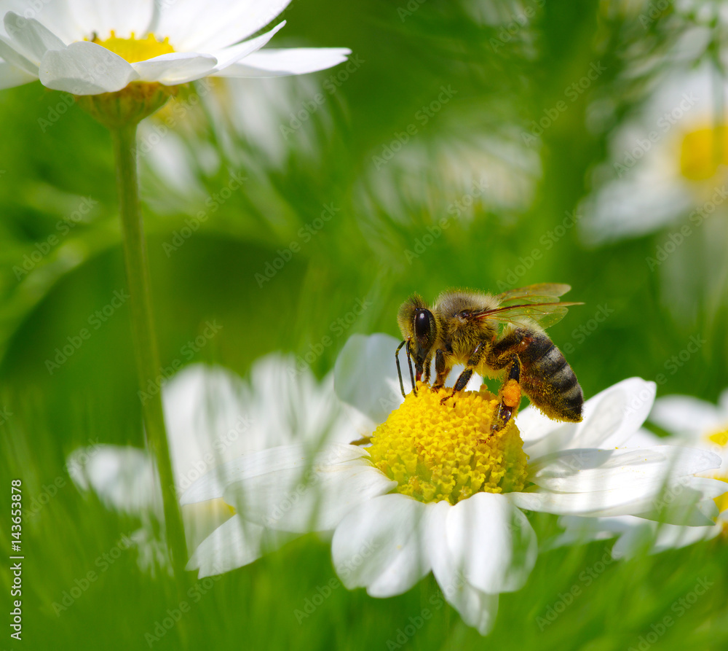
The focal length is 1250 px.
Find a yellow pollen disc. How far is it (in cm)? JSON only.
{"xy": [448, 447], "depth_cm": 8.0}
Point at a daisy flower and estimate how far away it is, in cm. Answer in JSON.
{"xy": [448, 484], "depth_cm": 7.8}
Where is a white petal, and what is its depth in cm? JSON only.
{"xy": [617, 467], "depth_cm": 7.7}
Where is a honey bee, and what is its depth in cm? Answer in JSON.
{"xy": [492, 350], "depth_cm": 9.6}
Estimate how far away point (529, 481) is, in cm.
8.2
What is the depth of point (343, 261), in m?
0.121
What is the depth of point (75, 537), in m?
0.069
